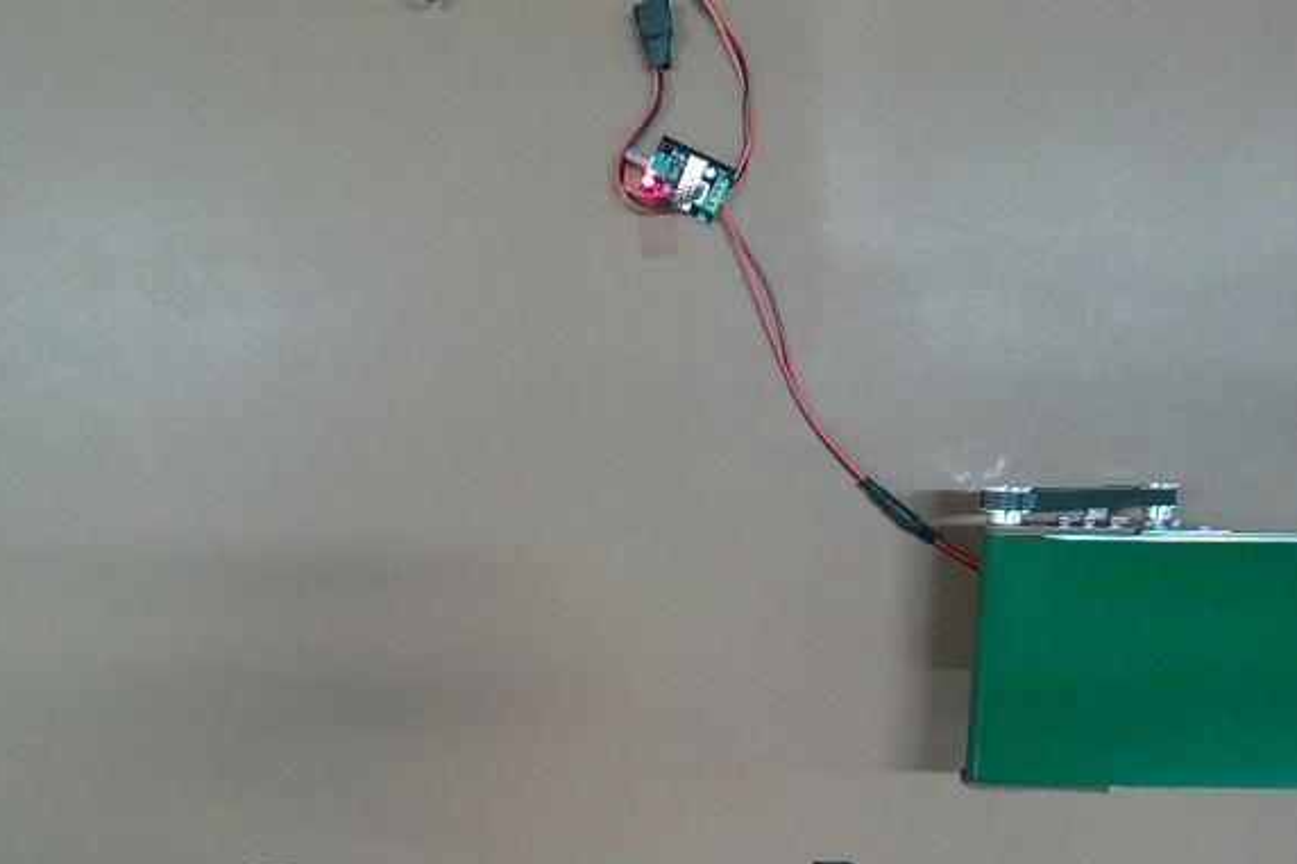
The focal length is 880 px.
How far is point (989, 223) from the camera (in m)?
0.53
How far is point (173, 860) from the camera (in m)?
0.63
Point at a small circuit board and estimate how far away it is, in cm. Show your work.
Position in the image: (692, 180)
Opposite edges: (650, 161), (723, 198)
Apparent size = √((723 − 650)² + (198 − 161)²) = 82 px
True size ≈ 4.9 cm
Depth = focal length × true size ÷ apparent size = 880 × 4.9 ÷ 82 = 52.6 cm
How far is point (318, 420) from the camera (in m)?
0.57
